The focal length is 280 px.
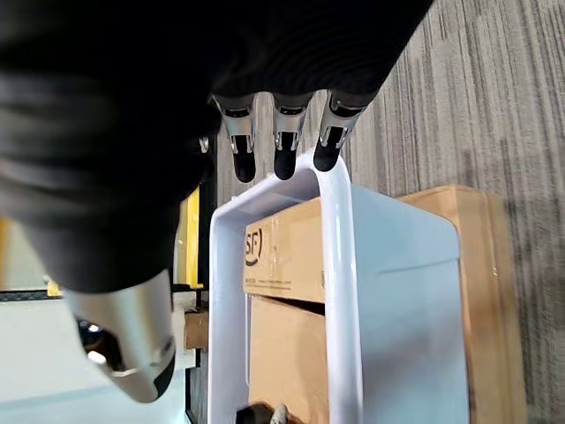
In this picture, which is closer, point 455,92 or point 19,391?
point 455,92

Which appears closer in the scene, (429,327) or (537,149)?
(429,327)

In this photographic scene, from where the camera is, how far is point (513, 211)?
0.474 m

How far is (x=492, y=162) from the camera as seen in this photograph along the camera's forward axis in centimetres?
50.2

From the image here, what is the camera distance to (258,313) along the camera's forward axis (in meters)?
0.504

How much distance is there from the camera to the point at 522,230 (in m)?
0.465

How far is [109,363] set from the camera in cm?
7.7

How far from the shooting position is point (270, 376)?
460 millimetres

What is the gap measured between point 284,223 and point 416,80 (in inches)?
20.05

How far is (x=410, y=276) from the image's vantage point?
0.306 metres

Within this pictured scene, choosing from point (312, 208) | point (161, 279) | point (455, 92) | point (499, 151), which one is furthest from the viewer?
point (455, 92)

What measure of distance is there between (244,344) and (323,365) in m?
0.236

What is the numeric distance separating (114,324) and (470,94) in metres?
0.685

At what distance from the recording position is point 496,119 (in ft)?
1.634

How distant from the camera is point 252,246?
0.458 metres

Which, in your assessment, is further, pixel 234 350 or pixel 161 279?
pixel 234 350

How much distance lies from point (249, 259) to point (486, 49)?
58.2 cm

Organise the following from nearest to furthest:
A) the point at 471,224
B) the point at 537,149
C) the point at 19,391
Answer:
the point at 471,224, the point at 537,149, the point at 19,391

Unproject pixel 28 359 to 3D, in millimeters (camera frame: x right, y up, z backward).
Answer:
(-1177, -652, -1359)

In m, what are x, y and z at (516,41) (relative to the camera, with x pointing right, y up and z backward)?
(0.430, 0.320, -0.476)

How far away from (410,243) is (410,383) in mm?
144

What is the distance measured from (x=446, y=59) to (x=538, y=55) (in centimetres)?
15.8

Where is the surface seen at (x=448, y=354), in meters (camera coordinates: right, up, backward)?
(0.220, -0.157, -0.341)
